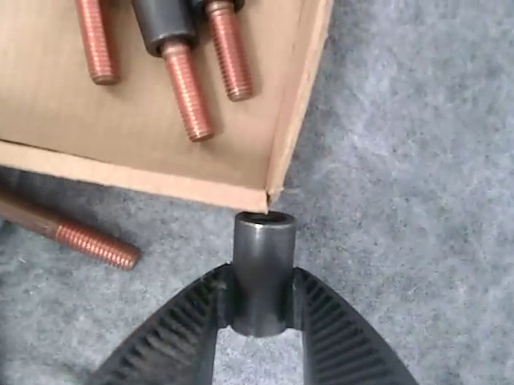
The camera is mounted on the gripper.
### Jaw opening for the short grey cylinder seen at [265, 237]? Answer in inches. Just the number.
0.7

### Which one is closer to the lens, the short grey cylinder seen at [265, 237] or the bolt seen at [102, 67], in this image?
short grey cylinder

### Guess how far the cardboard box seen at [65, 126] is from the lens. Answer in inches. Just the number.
5.9

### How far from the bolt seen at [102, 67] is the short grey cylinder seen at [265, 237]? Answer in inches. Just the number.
3.4

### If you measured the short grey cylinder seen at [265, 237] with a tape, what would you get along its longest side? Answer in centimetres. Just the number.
3.6

